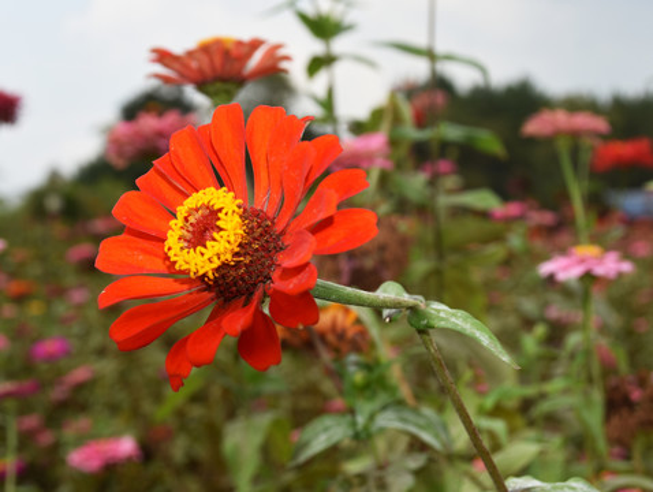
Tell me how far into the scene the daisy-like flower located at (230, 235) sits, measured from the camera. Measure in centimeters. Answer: 22 cm
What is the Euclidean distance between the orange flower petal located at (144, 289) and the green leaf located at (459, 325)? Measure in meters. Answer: 0.08 m
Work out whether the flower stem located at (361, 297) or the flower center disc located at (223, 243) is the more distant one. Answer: the flower center disc
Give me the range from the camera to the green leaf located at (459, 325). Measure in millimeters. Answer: 192 mm
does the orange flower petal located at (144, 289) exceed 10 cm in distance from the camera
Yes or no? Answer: yes
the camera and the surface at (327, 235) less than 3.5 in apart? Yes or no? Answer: no
